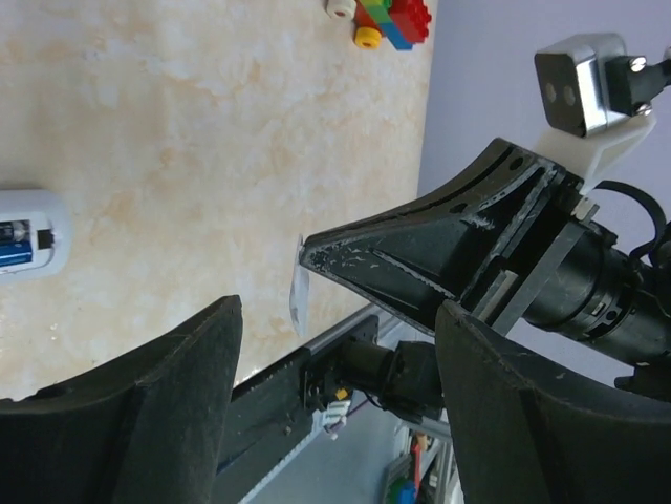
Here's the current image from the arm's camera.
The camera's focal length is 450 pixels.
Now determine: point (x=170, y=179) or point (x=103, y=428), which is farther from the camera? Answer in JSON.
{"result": "point (x=170, y=179)"}

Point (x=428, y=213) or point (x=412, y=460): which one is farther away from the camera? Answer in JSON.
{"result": "point (x=412, y=460)"}

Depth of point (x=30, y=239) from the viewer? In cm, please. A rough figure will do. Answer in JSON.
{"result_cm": 22}

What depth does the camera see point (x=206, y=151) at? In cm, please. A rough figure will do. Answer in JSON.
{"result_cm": 34}

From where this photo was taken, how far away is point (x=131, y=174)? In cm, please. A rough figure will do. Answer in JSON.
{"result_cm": 28}

